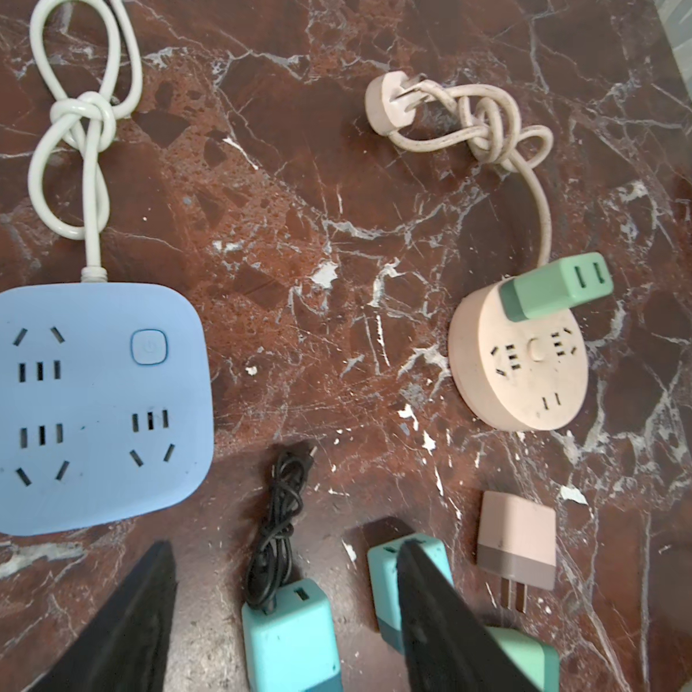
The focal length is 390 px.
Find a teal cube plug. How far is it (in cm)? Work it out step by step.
Position in the image: (293, 661)
Opposite edges: (244, 642), (335, 634)
Size in pixels = √((335 − 244)² + (642 − 634)²) = 91 px
Actual size ≈ 4.3 cm
Distance = focal length × actual size ÷ size in pixels = 390 × 4.3 ÷ 91 = 18.4 cm
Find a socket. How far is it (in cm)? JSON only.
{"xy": [85, 373], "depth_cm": 16.8}
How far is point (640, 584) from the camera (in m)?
0.30
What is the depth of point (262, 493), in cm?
21.4
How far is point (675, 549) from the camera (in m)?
0.32
